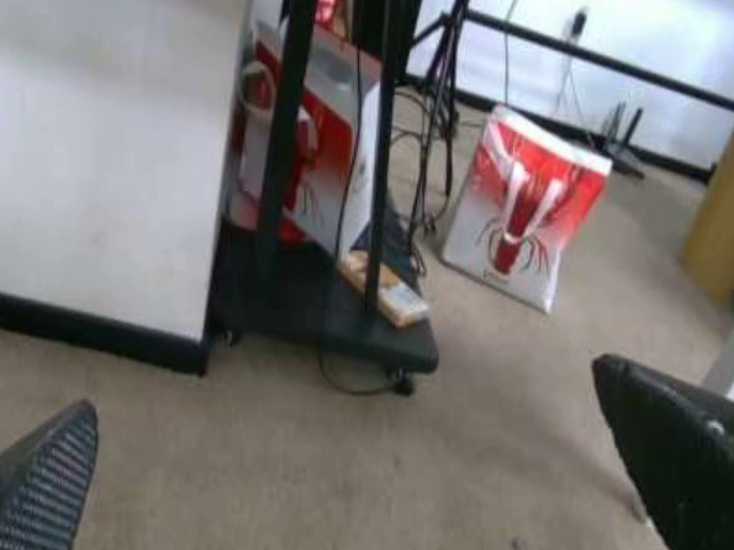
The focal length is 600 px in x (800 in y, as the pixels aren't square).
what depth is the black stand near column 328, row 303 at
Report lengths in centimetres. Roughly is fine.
About 111 cm
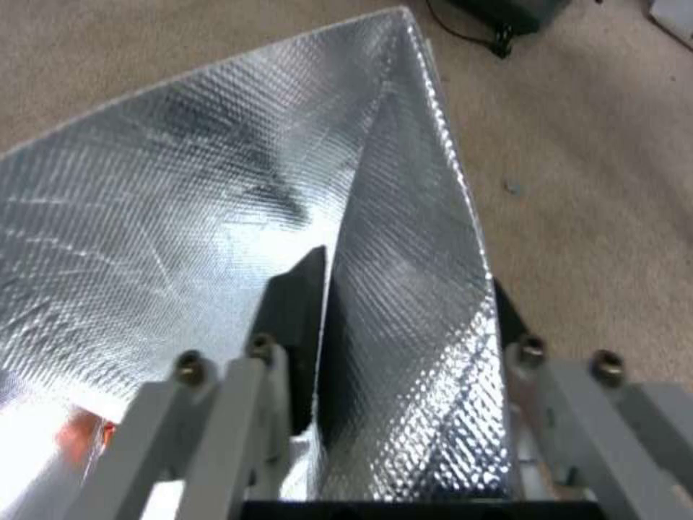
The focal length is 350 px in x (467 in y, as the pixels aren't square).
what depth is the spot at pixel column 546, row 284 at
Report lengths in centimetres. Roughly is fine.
About 43 cm
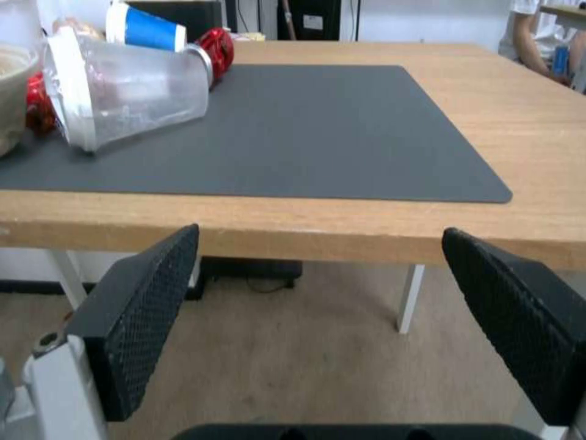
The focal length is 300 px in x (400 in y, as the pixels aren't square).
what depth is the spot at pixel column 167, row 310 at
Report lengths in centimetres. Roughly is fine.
About 9 cm
